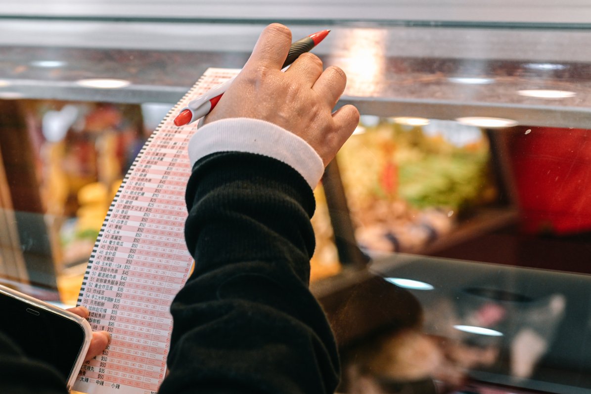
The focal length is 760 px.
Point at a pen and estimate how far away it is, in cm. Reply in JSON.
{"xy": [218, 90], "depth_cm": 56.1}
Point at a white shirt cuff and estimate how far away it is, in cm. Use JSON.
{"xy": [257, 145], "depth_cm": 50.6}
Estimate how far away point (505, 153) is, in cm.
65.9
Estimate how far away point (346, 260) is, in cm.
64.5
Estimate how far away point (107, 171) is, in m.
0.759
